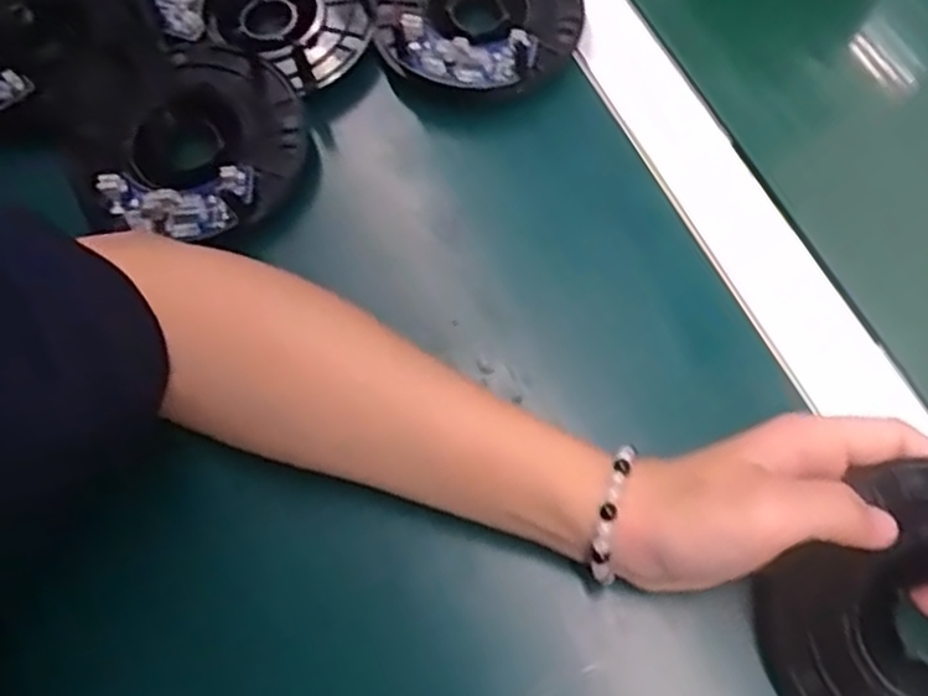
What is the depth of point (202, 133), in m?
0.389
